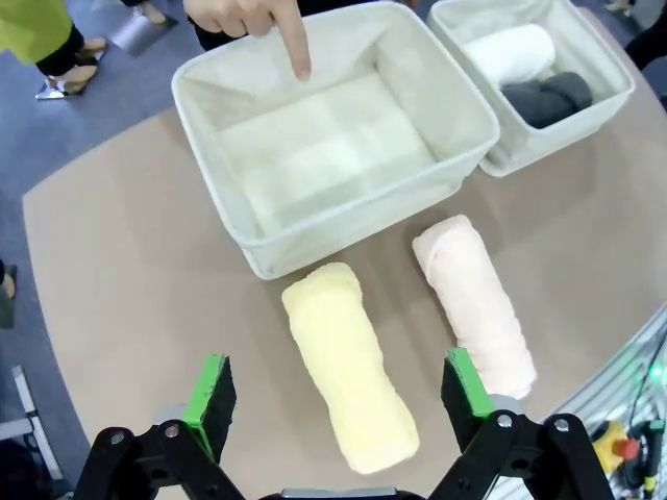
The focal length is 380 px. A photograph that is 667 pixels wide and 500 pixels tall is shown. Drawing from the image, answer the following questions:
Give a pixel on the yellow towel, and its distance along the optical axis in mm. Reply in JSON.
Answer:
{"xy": [346, 380], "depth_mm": 344}

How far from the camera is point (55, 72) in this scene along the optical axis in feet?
4.02

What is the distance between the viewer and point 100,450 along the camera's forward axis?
0.08 metres

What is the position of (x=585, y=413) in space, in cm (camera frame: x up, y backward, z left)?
(-29.6, -55.6, -47.6)

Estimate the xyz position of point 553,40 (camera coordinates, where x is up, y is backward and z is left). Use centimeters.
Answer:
(35.8, -47.7, -36.8)

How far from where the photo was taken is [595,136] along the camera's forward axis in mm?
506

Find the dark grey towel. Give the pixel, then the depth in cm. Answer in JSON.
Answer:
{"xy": [547, 99], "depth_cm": 41.7}

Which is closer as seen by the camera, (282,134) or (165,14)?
(282,134)

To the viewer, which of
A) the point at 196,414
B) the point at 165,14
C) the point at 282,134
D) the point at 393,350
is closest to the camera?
the point at 196,414

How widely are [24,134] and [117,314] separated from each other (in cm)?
166.2

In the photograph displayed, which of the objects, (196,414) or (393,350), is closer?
(196,414)

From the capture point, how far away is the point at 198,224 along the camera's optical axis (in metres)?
0.43

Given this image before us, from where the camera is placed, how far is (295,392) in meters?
0.40

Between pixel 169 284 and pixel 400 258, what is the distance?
0.27 metres

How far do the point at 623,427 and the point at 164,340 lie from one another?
777 millimetres

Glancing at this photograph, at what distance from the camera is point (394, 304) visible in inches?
16.79

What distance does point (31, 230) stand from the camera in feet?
1.36

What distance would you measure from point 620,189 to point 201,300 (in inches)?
25.57

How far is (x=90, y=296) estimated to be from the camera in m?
0.40
